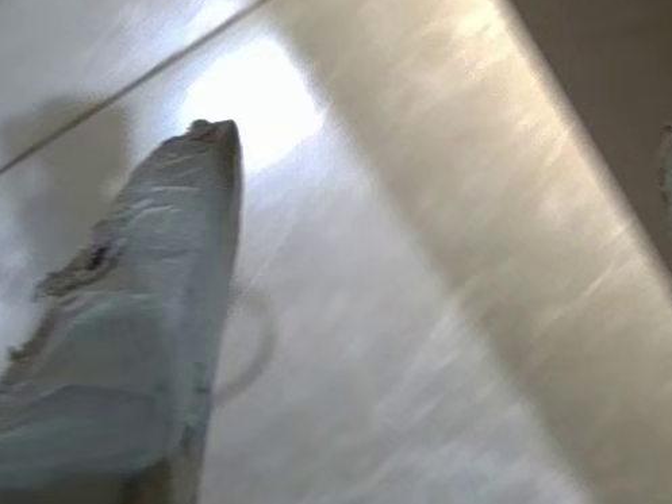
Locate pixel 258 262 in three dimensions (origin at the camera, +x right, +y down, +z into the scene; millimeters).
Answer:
(-45, 6, 538)

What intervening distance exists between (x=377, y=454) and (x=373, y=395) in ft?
0.128

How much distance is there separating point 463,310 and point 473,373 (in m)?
0.042

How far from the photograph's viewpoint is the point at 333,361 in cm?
55.0

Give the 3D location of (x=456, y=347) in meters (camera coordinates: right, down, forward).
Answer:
(0.078, 0.061, 0.559)

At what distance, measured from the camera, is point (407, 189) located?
0.540 m

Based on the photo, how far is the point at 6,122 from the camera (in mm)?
506

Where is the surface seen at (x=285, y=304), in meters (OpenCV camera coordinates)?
(-0.029, 0.032, 0.541)

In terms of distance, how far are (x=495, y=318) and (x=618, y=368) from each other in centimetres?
9.3

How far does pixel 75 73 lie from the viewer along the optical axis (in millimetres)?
507

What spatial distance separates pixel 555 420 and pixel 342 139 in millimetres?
232

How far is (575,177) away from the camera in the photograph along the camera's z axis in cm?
55.4

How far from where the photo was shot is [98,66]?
1.666 feet

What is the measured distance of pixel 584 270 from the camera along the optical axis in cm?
56.2

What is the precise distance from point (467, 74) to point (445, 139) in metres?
0.042

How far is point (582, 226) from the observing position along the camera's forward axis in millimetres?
557

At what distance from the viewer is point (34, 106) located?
0.506 m

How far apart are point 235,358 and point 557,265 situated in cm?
21.2
